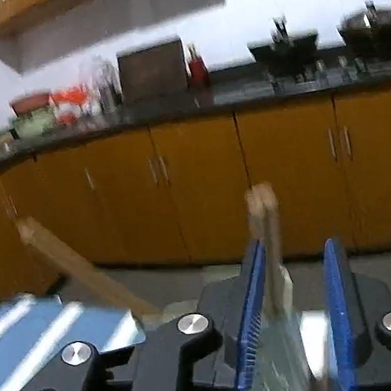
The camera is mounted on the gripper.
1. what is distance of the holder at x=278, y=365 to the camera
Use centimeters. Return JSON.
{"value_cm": 30.7}
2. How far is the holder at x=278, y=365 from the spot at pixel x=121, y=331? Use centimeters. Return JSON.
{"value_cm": 30.3}
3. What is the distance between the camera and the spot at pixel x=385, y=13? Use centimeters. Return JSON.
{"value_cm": 125.6}
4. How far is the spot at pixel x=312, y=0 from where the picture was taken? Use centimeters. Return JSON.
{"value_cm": 165.1}
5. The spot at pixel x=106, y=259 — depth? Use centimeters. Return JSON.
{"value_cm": 207.4}
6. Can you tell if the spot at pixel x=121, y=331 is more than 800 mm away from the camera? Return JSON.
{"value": false}
